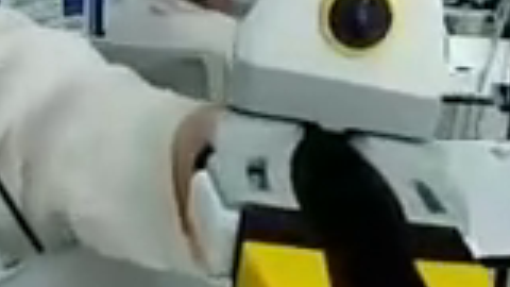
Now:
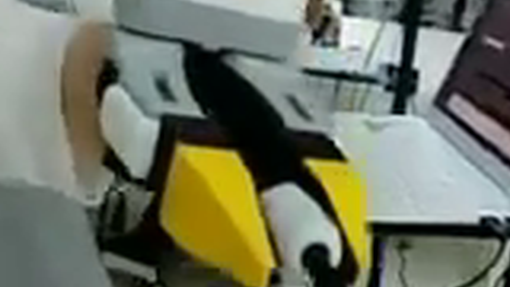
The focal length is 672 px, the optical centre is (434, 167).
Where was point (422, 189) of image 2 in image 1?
out of view
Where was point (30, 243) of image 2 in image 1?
out of view
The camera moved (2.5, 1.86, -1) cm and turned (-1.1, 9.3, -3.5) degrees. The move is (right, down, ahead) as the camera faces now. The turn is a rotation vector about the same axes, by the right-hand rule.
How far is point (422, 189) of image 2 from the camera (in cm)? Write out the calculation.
In image 1: out of view, so can't triangulate
Depth by eye ≈ 67.1 cm
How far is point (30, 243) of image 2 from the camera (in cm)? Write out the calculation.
In image 1: out of view, so can't triangulate
Depth by eye ≈ 35.6 cm
